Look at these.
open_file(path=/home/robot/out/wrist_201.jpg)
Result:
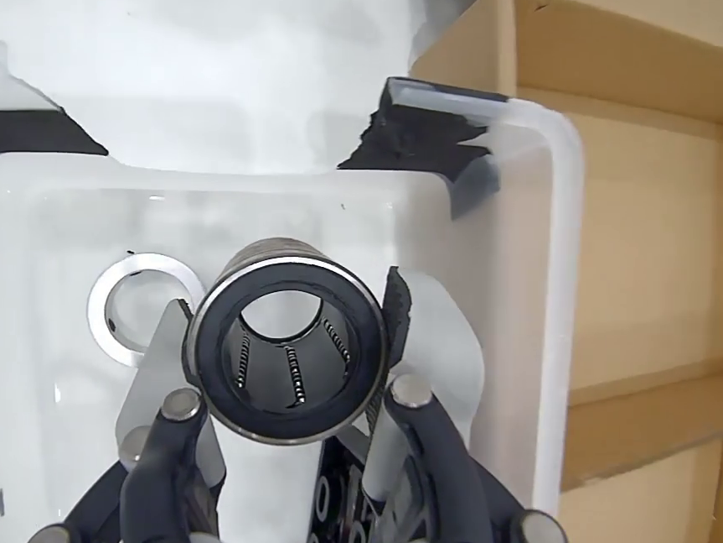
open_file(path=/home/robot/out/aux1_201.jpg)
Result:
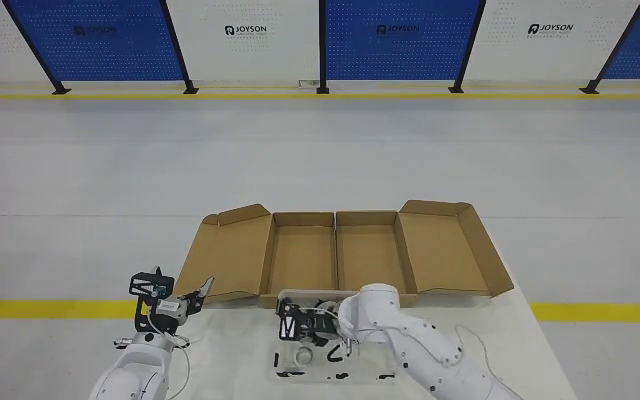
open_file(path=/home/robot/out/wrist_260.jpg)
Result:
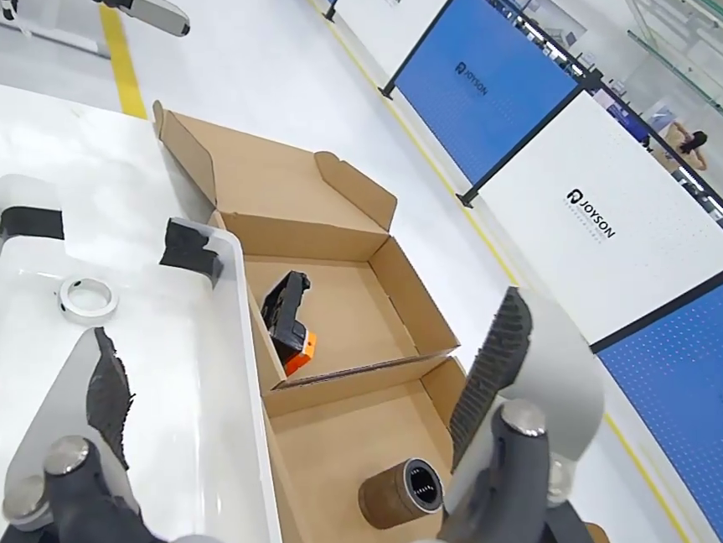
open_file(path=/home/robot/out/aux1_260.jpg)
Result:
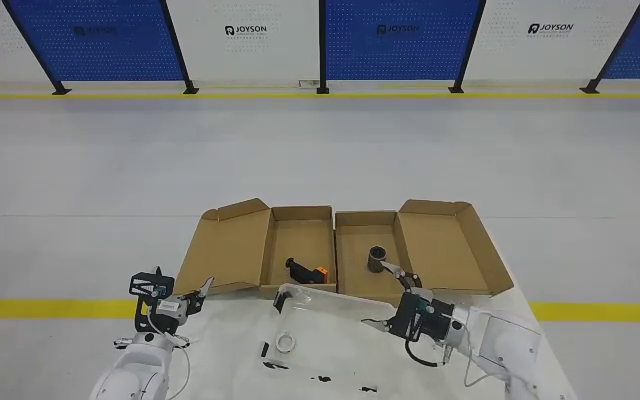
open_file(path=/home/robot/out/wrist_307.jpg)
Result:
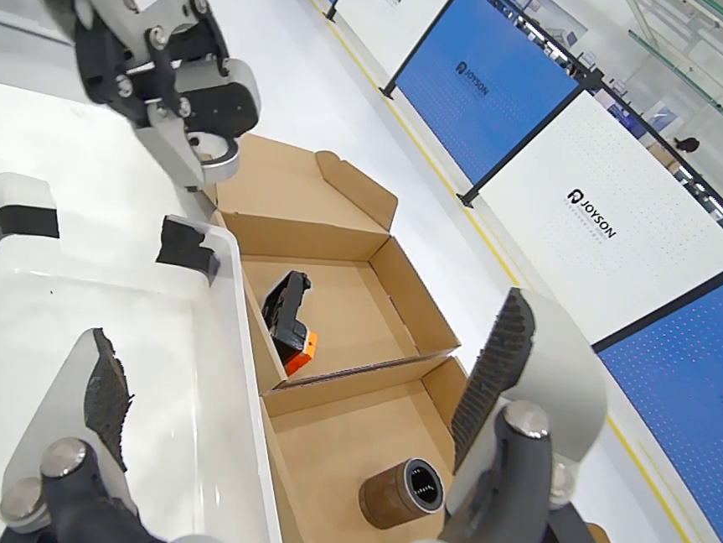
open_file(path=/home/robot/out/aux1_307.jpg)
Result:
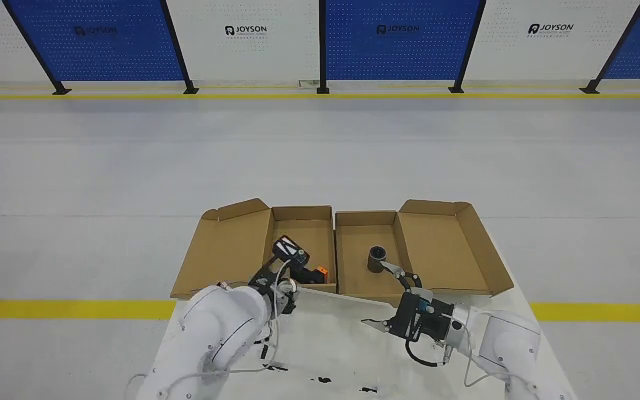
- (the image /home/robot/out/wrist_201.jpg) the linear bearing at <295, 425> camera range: 11 centimetres
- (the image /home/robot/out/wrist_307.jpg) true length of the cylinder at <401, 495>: 8 centimetres
